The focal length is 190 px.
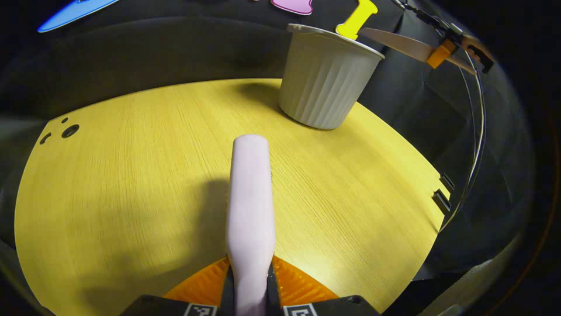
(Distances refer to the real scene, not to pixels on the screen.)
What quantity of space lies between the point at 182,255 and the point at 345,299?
0.158 meters

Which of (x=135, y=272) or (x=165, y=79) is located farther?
(x=165, y=79)

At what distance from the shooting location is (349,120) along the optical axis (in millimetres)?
469

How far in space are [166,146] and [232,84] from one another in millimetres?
297

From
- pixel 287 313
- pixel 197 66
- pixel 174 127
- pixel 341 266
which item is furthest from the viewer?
pixel 197 66

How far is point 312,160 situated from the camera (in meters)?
0.308

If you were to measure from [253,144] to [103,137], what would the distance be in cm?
28.4

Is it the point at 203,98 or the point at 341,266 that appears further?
the point at 203,98

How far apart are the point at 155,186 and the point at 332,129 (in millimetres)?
356

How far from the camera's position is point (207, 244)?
0.533 feet

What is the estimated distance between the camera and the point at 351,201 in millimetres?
263

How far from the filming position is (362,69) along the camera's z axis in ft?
0.881

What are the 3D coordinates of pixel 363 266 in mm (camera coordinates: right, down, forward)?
(116, 154, 188)

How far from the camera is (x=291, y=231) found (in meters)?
0.203

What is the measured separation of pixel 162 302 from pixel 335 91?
370 millimetres

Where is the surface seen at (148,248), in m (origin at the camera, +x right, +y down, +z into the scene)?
(-0.134, 0.105, 0.136)

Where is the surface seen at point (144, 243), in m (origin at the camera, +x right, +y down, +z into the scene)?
(-0.140, 0.100, 0.137)

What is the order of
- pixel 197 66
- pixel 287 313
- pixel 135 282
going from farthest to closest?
1. pixel 197 66
2. pixel 135 282
3. pixel 287 313

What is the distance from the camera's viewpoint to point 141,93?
1.082 ft

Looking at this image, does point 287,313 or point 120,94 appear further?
point 120,94

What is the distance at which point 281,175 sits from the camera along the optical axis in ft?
0.865

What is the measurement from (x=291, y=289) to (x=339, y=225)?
0.521 ft

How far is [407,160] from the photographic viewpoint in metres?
0.423
